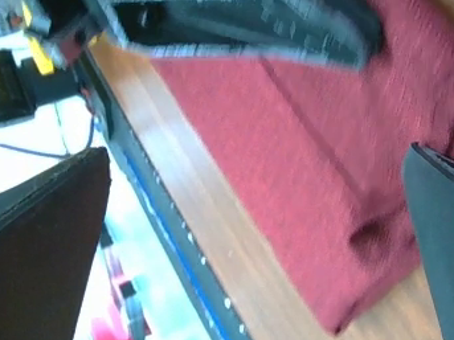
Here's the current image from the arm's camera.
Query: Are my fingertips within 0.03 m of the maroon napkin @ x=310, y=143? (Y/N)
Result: N
